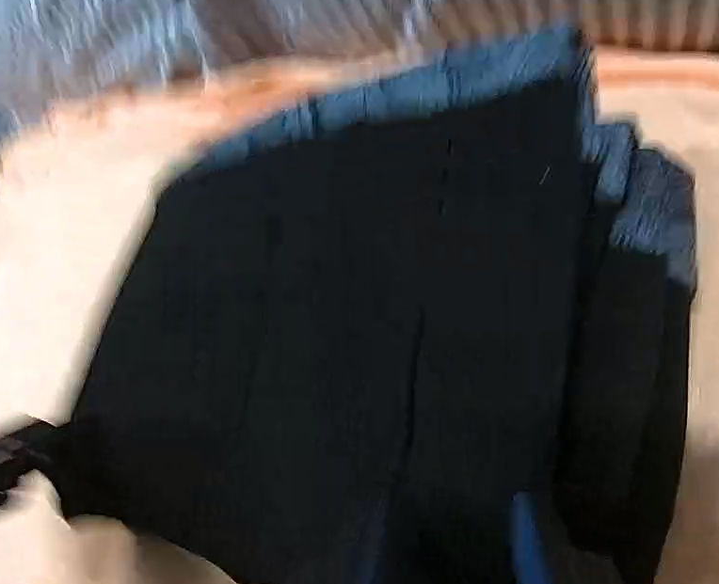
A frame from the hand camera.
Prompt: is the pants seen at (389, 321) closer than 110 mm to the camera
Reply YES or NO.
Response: NO.

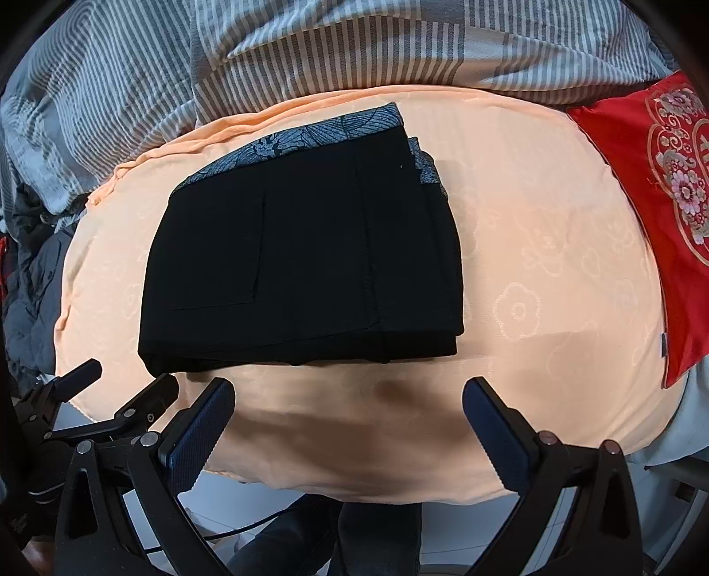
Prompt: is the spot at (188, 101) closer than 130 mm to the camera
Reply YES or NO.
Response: NO.

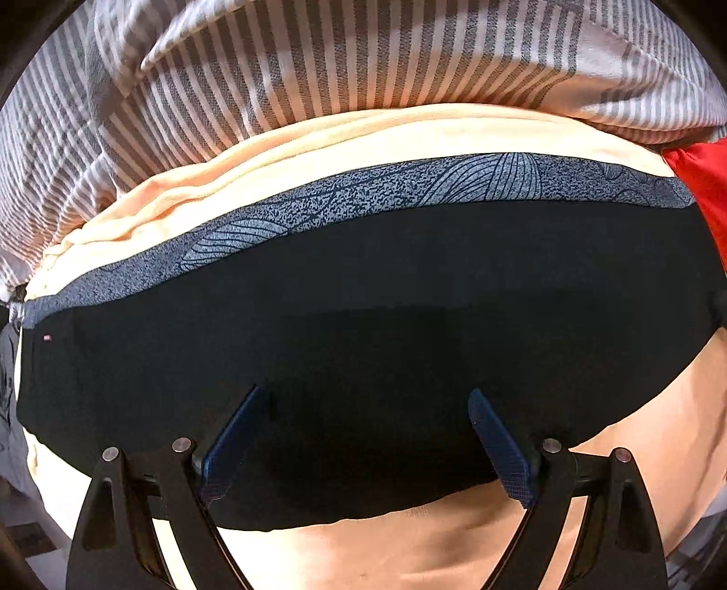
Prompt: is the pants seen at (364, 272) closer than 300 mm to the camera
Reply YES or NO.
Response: YES.

